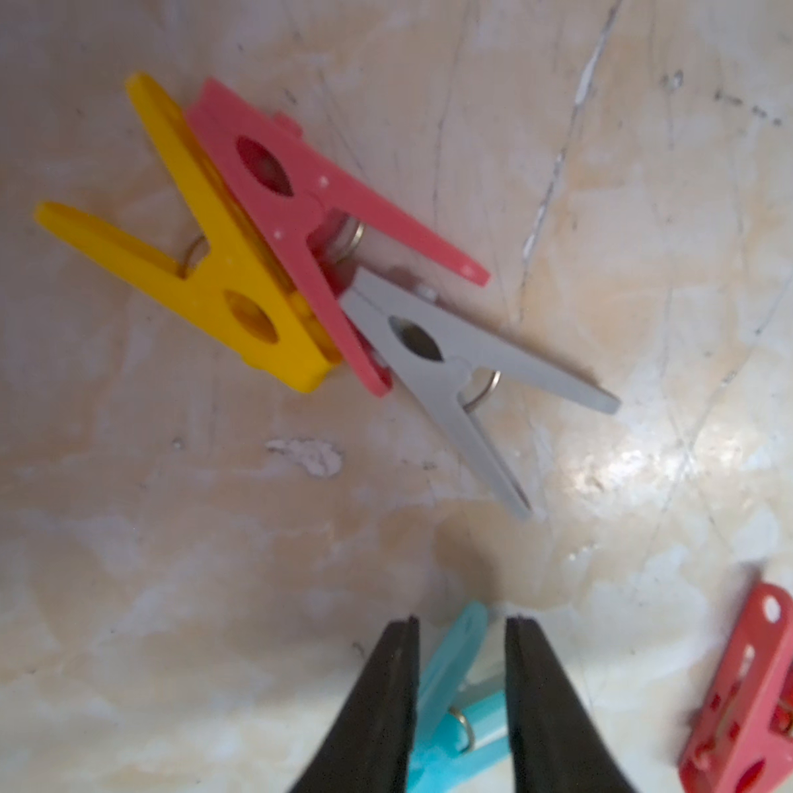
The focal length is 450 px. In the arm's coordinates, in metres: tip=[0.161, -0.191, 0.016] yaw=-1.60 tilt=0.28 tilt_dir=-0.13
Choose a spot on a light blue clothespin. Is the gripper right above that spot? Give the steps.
Light blue clothespin: at (449, 758)
Going straight down, the gripper lands at: (455, 615)
Error right in the picture ≈ -0.002 m
Error up in the picture ≈ -0.028 m
Picture right, in the arm's axes = (cos(yaw), sin(yaw)) = (cos(-1.60), sin(-1.60)) = (-0.029, -1.000)
Picture up, in the arm's axes = (-sin(yaw), cos(yaw)) = (1.000, -0.029)
Move = error right * picture right + error up * picture up = -0.002 * (-0.029, -1.000) + (-0.028) * (1.000, -0.029) = (-0.028, 0.003) m
Goal = tip + move = (0.161, -0.191) + (-0.028, 0.003) = (0.133, -0.188) m
Distance to move = sqrt((-0.028)^2 + 0.003^2) = 0.028 m
Lined up (within 0.02 m)? 0.028 >= 0.02, so no
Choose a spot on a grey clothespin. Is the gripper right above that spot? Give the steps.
Grey clothespin: at (427, 342)
Going straight down, the gripper lands at: (455, 615)
Error right in the picture ≈ -0.006 m
Error up in the picture ≈ 0.060 m
Picture right, in the arm's axes = (cos(yaw), sin(yaw)) = (cos(-1.60), sin(-1.60)) = (-0.029, -1.000)
Picture up, in the arm's axes = (-sin(yaw), cos(yaw)) = (1.000, -0.029)
Move = error right * picture right + error up * picture up = -0.006 * (-0.029, -1.000) + 0.060 * (1.000, -0.029) = (0.060, 0.004) m
Goal = tip + move = (0.161, -0.191) + (0.060, 0.004) = (0.221, -0.187) m
Distance to move = sqrt(0.060^2 + 0.004^2) = 0.060 m
Lined up (within 0.02 m)? 0.060 >= 0.02, so no
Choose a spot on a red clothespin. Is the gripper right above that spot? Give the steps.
Red clothespin: at (770, 717)
Going straight down, the gripper lands at: (455, 615)
Error right in the picture ≈ 0.075 m
Error up in the picture ≈ -0.023 m
Picture right, in the arm's axes = (cos(yaw), sin(yaw)) = (cos(-1.60), sin(-1.60)) = (-0.029, -1.000)
Picture up, in the arm's axes = (-sin(yaw), cos(yaw)) = (1.000, -0.029)
Move = error right * picture right + error up * picture up = 0.075 * (-0.029, -1.000) + (-0.023) * (1.000, -0.029) = (-0.025, -0.074) m
Goal = tip + move = (0.161, -0.191) + (-0.025, -0.074) = (0.136, -0.265) m
Distance to move = sqrt((-0.025)^2 + (-0.074)^2) = 0.078 m
Lined up (within 0.02 m)? 0.078 >= 0.02, so no
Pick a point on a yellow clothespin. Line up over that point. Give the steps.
Yellow clothespin: at (237, 299)
Going straight down, the gripper lands at: (455, 615)
Error right in the picture ≈ -0.040 m
Error up in the picture ≈ 0.068 m
Picture right, in the arm's axes = (cos(yaw), sin(yaw)) = (cos(-1.60), sin(-1.60)) = (-0.029, -1.000)
Picture up, in the arm's axes = (-sin(yaw), cos(yaw)) = (1.000, -0.029)
Move = error right * picture right + error up * picture up = -0.040 * (-0.029, -1.000) + 0.068 * (1.000, -0.029) = (0.069, 0.038) m
Goal = tip + move = (0.161, -0.191) + (0.069, 0.038) = (0.230, -0.153) m
Distance to move = sqrt(0.069^2 + 0.038^2) = 0.079 m
Lined up already (within 0.02 m)? 0.079 >= 0.02, so no
